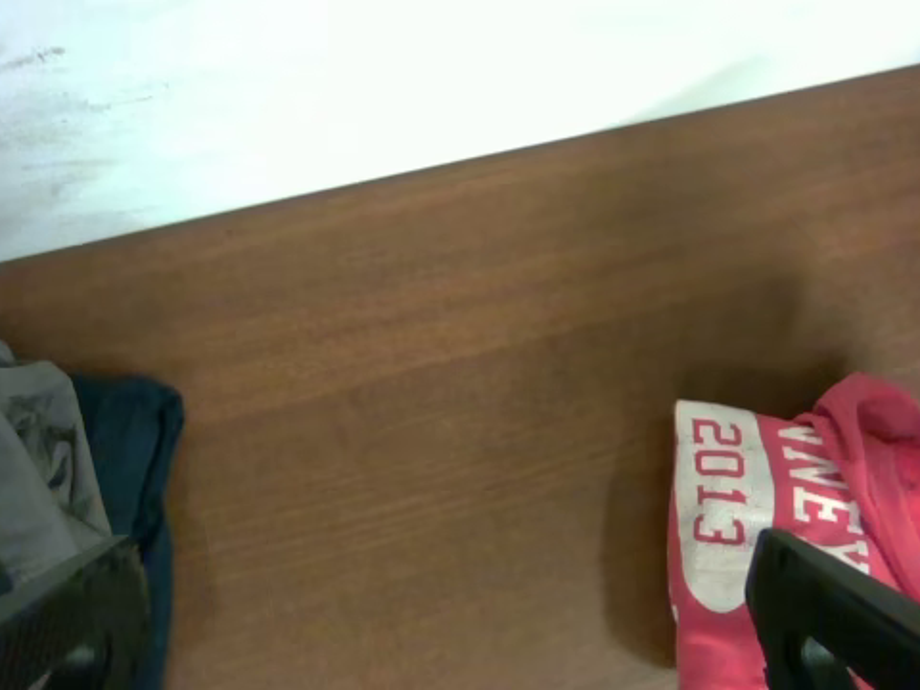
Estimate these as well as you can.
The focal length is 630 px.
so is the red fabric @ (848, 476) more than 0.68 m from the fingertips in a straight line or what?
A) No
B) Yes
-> A
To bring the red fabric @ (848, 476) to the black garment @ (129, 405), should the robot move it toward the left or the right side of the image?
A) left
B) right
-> A
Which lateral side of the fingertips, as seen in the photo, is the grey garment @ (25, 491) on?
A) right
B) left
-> B
